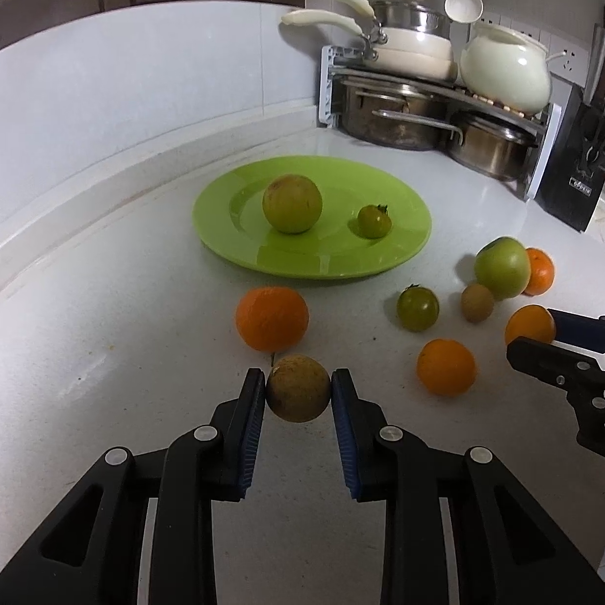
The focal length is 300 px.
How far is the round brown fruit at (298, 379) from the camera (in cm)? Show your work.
Real size ≈ 2.7 cm
Endpoints: (298, 355), (298, 422)
Apparent size = 422 − 355 = 67 px
Depth = focal length × real size / apparent size = 300 × 2.7 / 67 = 12.1 cm
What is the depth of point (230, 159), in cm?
39.3
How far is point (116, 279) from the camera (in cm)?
22.3
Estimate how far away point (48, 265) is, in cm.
23.9
